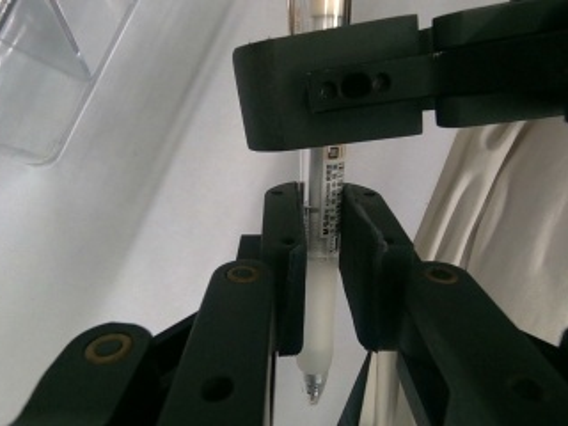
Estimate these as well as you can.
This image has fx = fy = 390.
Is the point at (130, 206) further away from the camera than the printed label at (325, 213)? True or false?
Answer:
true
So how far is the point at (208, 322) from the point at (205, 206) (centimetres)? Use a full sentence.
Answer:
The point at (208, 322) and the point at (205, 206) are 14 cm apart.
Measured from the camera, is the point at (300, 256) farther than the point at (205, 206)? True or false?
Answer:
false
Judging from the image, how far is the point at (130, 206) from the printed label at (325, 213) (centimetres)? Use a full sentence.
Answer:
The vector from the point at (130, 206) to the printed label at (325, 213) has a length of 11 cm.
